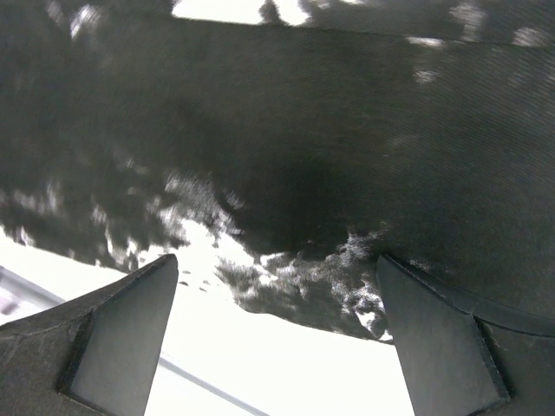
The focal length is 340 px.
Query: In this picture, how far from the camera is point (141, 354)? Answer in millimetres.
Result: 111 mm
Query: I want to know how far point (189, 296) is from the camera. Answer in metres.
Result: 0.218 m
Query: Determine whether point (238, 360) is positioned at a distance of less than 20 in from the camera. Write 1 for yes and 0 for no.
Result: 1
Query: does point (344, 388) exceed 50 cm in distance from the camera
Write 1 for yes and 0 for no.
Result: 0
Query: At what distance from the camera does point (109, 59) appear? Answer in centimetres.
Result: 14.8 cm
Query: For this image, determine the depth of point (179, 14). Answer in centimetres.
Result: 12.6 cm
